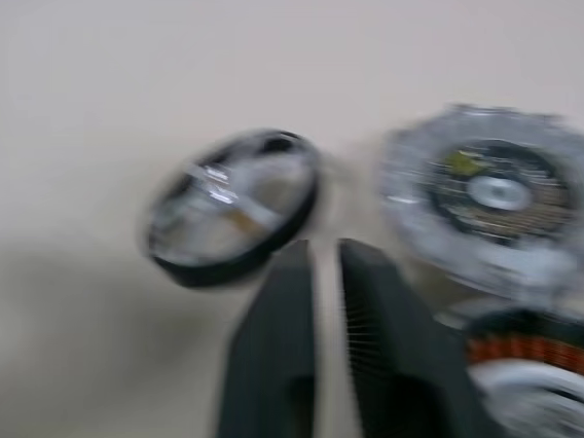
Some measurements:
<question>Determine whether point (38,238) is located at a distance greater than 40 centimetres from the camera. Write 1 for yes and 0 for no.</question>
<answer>0</answer>
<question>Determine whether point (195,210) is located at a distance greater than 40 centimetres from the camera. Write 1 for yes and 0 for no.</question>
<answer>0</answer>
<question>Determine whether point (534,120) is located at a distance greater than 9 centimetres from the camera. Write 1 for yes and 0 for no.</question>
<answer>1</answer>
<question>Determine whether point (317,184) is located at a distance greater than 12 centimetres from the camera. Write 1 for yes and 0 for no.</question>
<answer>1</answer>
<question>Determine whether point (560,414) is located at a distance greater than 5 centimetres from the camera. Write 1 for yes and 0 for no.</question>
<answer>1</answer>
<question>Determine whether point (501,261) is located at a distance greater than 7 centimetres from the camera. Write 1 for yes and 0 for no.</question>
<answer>1</answer>
